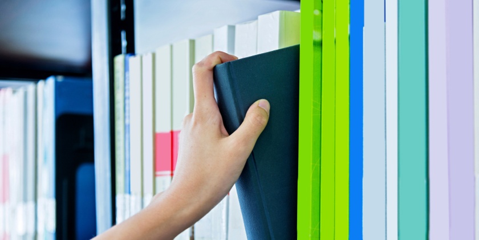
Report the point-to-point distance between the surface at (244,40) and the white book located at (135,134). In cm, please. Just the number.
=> 26.8
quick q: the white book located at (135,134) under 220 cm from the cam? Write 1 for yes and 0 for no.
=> 1
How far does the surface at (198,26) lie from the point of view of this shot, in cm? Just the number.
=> 129.3
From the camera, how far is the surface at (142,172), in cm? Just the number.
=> 106.3
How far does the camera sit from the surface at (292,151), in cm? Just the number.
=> 79.2
